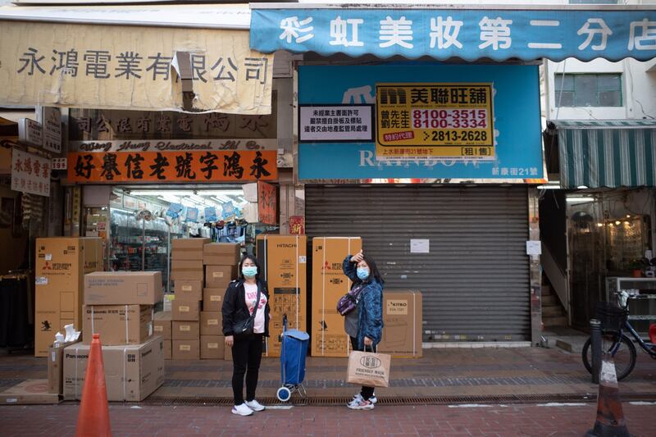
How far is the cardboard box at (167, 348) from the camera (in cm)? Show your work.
Edges: (167, 340), (168, 359)
Real size ≈ 33.0 cm
Apparent size = √((168 - 167)² + (359 - 340)²) = 19 px
Focal length ≈ 490 px
Depth = focal length · real size / apparent size = 490 · 33.0 / 19 = 851.1 cm
